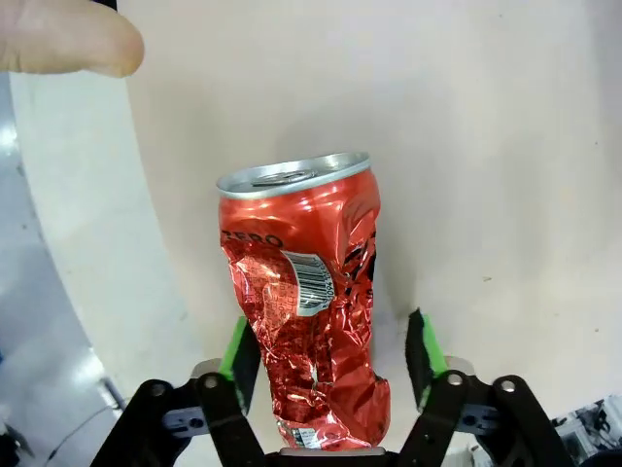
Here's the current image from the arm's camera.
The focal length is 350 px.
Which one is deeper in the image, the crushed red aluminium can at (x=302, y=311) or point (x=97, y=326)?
point (x=97, y=326)
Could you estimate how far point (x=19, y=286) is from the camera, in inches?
46.9 in
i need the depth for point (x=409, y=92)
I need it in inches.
4.9 in
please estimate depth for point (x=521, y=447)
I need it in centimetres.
7.5 cm
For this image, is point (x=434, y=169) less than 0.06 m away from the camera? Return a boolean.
false
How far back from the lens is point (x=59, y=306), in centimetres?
130.3 cm
